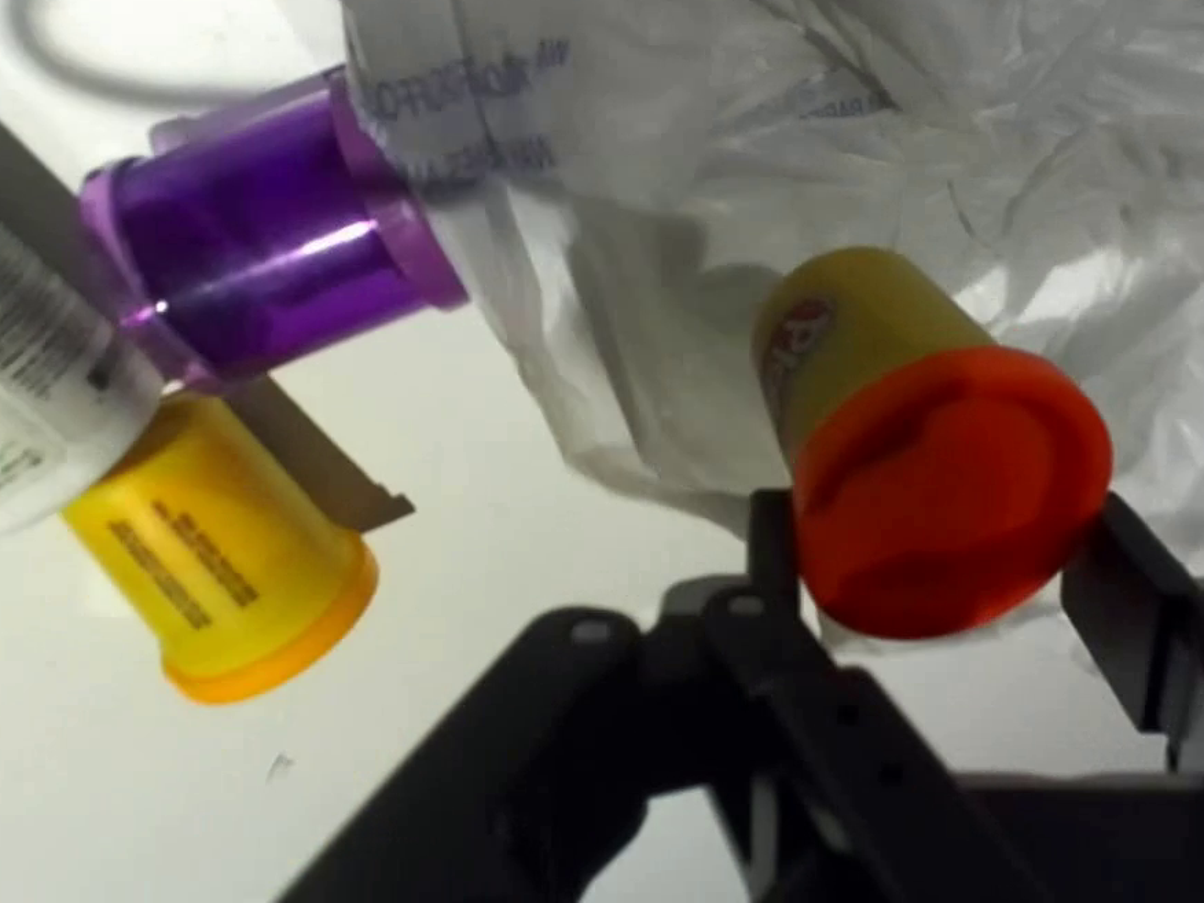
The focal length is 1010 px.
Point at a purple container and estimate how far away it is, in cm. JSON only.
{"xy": [263, 241], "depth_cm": 17.9}
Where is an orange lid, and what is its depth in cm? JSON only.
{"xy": [953, 467], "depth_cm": 14.4}
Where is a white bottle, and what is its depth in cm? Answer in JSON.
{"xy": [13, 385], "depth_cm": 17.5}
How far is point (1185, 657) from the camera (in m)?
0.124
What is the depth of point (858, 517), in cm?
14.5
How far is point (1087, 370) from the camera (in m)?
0.289
